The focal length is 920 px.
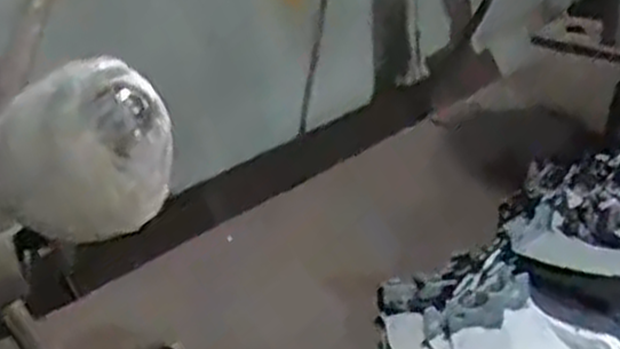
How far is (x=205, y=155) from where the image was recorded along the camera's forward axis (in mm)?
1727

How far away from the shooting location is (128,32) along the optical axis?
148.6cm

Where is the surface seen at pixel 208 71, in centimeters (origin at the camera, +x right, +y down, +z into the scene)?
(-18.3, -18.6, 168.3)

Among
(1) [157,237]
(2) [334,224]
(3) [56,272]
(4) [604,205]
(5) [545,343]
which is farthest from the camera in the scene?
(1) [157,237]

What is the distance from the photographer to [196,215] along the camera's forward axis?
5.658 feet

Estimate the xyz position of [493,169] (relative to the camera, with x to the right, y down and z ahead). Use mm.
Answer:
(261, -7, 1294)

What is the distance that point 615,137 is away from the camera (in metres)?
1.241

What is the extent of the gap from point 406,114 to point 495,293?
3.387ft

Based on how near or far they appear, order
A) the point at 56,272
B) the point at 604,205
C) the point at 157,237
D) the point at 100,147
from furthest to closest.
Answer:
the point at 157,237 → the point at 56,272 → the point at 604,205 → the point at 100,147

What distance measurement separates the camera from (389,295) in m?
1.010

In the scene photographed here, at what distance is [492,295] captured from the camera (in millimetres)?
962

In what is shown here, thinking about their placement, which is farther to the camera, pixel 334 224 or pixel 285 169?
pixel 285 169

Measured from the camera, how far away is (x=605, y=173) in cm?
112.0

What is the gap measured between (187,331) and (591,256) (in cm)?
43.5

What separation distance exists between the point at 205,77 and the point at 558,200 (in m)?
0.802

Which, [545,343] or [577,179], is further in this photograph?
[577,179]

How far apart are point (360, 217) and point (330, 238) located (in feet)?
0.180

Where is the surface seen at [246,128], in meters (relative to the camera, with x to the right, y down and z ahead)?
(-0.120, -0.087, 1.756)

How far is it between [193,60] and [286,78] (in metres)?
0.202

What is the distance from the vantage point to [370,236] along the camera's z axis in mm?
1328

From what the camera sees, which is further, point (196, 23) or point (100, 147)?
point (196, 23)

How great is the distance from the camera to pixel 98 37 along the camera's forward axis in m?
1.443

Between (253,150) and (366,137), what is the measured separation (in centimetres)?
27.1
